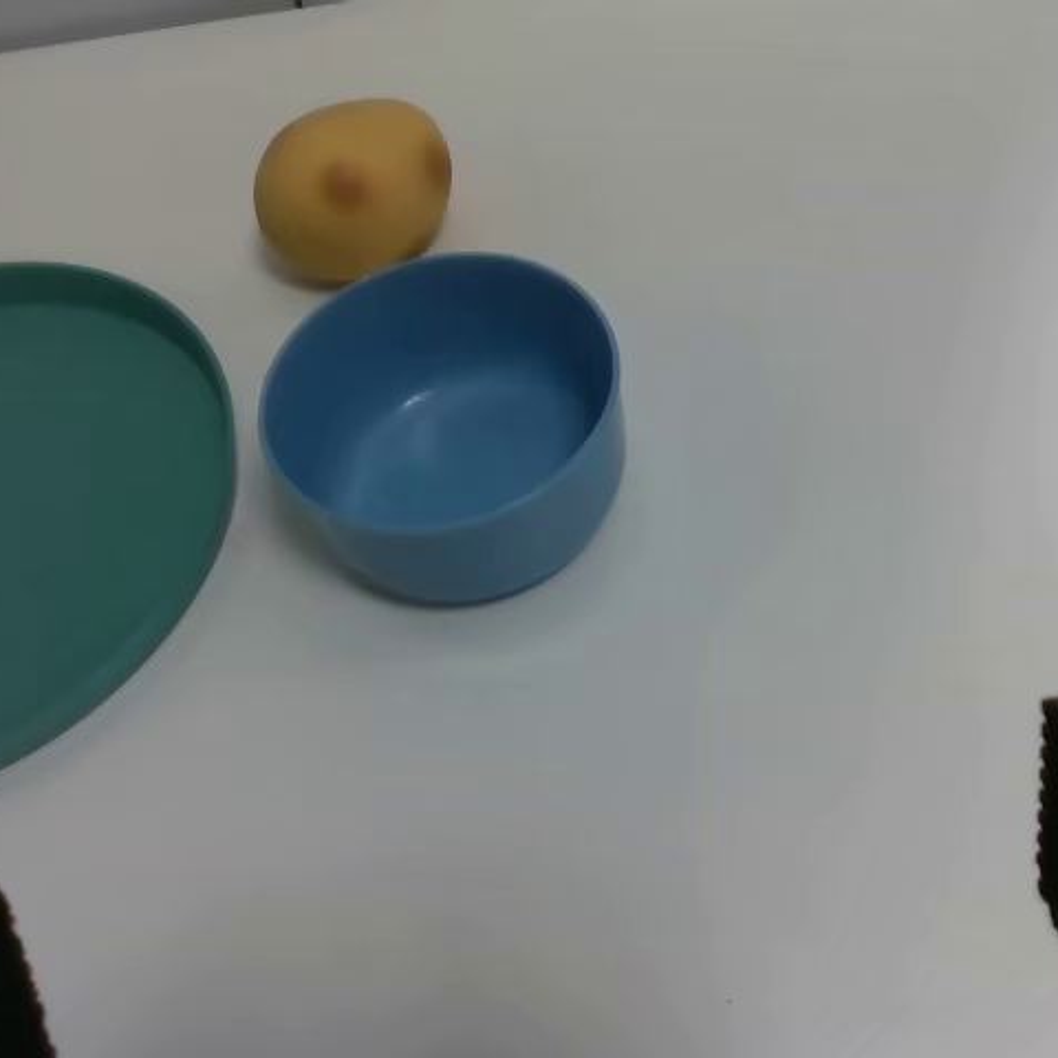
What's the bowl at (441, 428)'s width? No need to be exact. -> 114 mm
